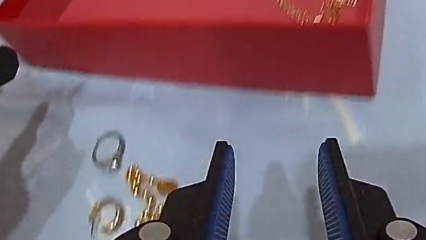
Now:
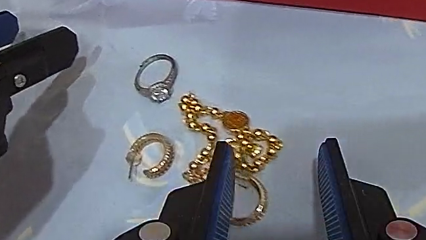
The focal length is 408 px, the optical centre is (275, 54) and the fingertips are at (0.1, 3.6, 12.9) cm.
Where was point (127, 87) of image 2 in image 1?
[86, 158]
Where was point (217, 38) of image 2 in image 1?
[155, 117]
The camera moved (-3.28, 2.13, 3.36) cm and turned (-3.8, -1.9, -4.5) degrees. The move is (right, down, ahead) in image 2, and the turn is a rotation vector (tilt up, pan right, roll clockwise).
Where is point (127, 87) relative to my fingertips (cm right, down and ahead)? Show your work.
Match in image 1: (86, 158)
Lens distortion: too large to triangulate
Estimated depth ≈ 16.8 cm
Right of the camera ≈ -6.4 cm
Down from the camera ≈ 1.4 cm
From the fingertips = (right, down, depth) - fingertips = (-6.4, 1.4, 16.8) - (0.1, 3.6, 12.9) = (-6.5, -2.2, 3.9) cm
Between the fingers? no
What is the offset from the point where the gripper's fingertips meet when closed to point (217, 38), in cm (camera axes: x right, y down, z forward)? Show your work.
Match in image 1: (155, 117)
Lens distortion: too large to triangulate
Estimated depth ≈ 17.2 cm
Right of the camera = (x - centre x) * depth / focal length = (217 - 275) * 17.2 / 408 = -2.4 cm
Down from the camera = (y - centre y) * depth / focal length = (38 - 54) * 17.2 / 408 = -0.7 cm
From the fingertips = (right, down, depth) - fingertips = (-2.4, -0.7, 17.2) - (0.1, 3.6, 12.9) = (-2.5, -4.3, 4.3) cm
Between the fingers? no
